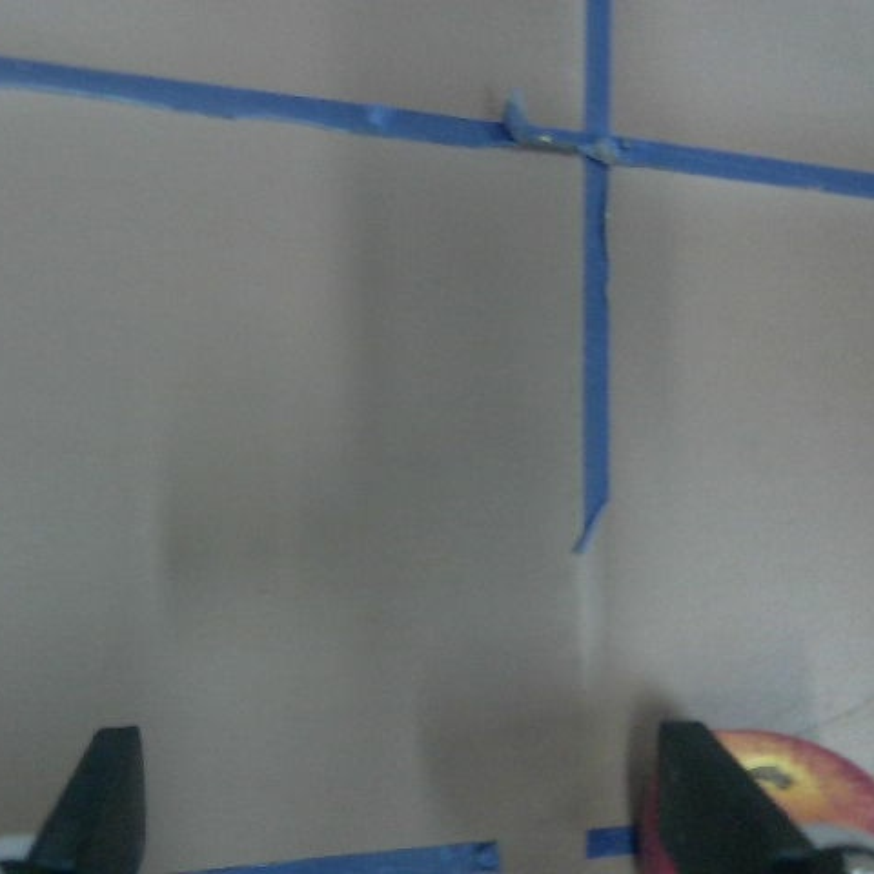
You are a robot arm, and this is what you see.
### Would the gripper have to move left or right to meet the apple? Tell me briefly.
My answer: right.

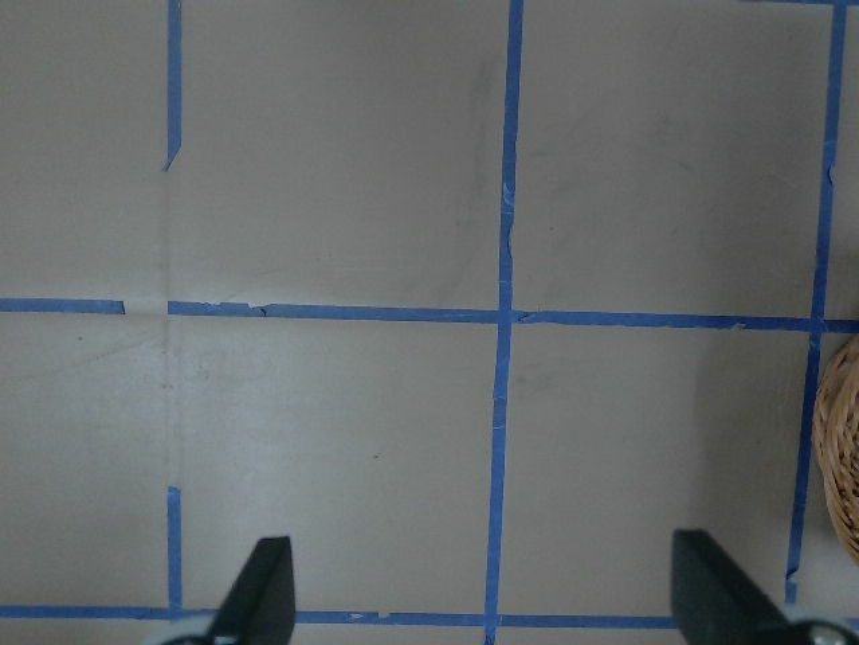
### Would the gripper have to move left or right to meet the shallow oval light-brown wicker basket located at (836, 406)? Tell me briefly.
My answer: right.

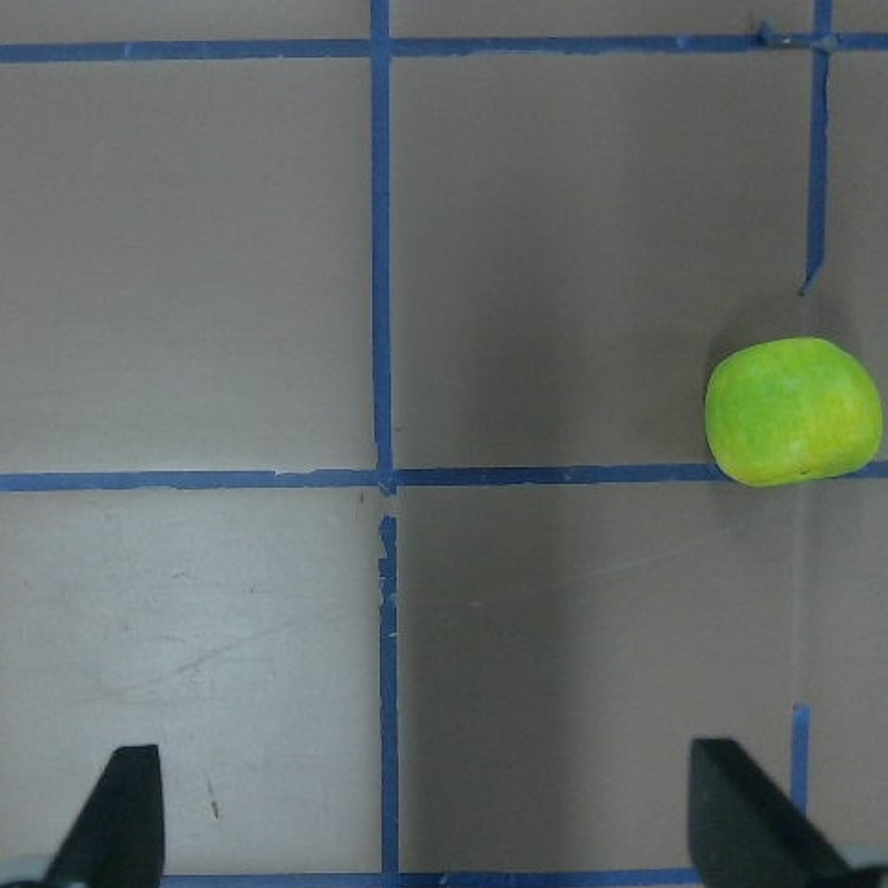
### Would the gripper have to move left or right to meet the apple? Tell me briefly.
My answer: right.

